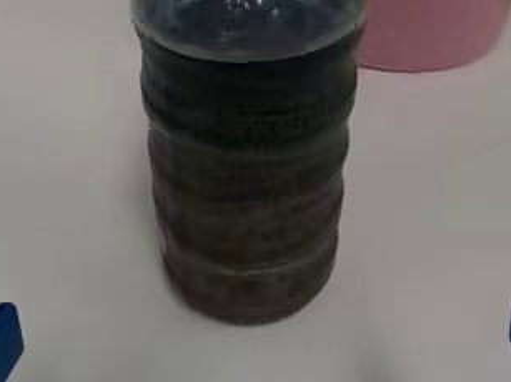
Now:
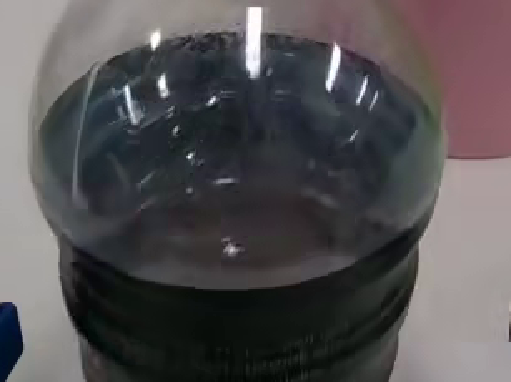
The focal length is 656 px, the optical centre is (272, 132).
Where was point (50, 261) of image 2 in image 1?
[94, 146]
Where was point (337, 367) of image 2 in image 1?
[312, 126]
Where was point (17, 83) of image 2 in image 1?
[46, 26]
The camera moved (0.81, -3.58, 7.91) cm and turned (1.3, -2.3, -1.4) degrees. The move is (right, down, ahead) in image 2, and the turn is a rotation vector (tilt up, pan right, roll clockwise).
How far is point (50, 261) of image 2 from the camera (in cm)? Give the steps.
Same point in image 1: (94, 146)
Lens distortion: small
Corrected for the turn = (94, 146) rotated by (-1.3, 2.3, 1.4) degrees = (121, 157)
Parallax in y = 157 - 261 = -104 px
Pixels from centre = 157 - 132 = 25 px
Depth = (focal length × move down - pixels from centre × move ahead) / parallax = (656 × (-3.58) - 25 × 7.91) / (-104) = (-2348.48 - 197.75) / (-104) = -2546.23 / (-104) = 24.5 cm
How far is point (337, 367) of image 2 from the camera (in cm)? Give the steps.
Same point in image 1: (312, 126)
Lens distortion: small
Corrected for the turn = (312, 126) rotated by (-1.3, 2.3, 1.4) degrees = (338, 142)
Parallax in y = 142 - 367 = -225 px
Pixels from centre = 142 - 132 = 10 px
Depth = (focal length × move down - pixels from centre × move ahead) / parallax = (656 × (-3.58) - 10 × 7.91) / (-225) = (-2348.48 - 79.1) / (-225) = -2427.58 / (-225) = 10.8 cm
